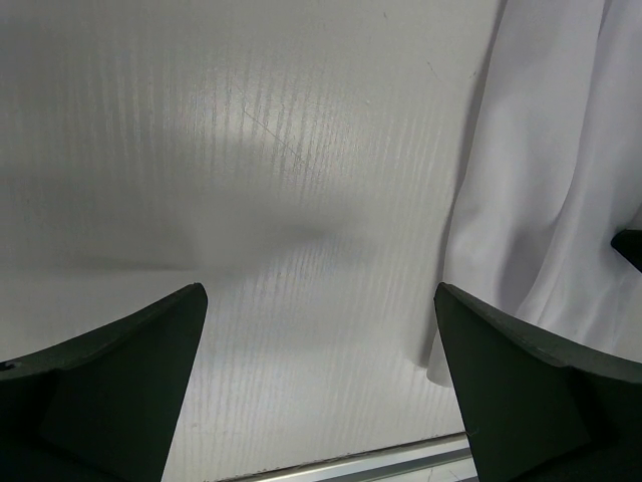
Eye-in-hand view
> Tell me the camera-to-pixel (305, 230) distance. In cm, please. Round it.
Roughly 17 centimeters.
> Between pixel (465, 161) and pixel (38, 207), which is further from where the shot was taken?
Pixel (465, 161) is more distant.
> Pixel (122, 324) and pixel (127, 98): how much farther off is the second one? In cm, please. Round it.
Depth difference is 3 centimeters.
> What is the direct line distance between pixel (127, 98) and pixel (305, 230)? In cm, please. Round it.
About 8 centimeters.
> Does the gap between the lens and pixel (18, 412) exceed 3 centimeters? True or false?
true
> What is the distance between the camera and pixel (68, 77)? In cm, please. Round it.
Maybe 13 centimeters.
